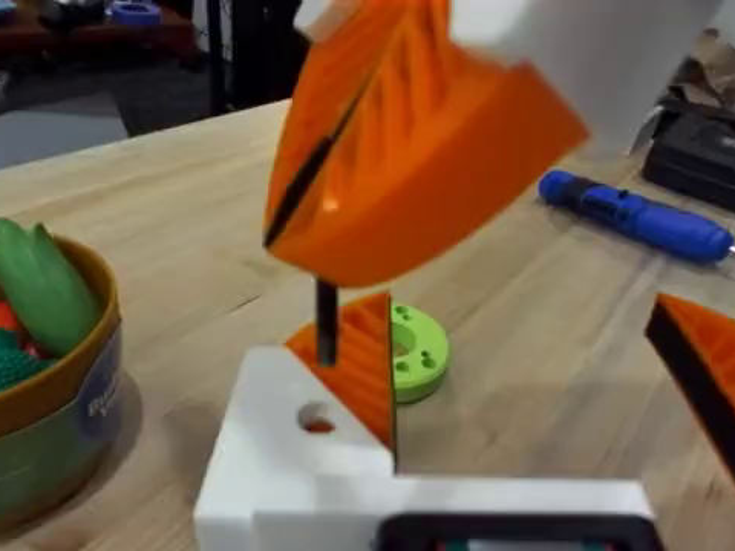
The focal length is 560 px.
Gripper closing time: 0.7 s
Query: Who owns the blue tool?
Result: Can't tell from the photo.
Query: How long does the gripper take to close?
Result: The gripper takes 0.7 s to close.
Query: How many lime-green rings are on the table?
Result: There is one lime-green ring.
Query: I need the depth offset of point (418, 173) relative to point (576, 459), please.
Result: Approx. -0.255 metres
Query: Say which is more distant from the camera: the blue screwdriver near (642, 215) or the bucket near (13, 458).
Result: The blue screwdriver
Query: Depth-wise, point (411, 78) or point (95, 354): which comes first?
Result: Point (411, 78)
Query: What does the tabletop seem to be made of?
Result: It seems to be made of wood.
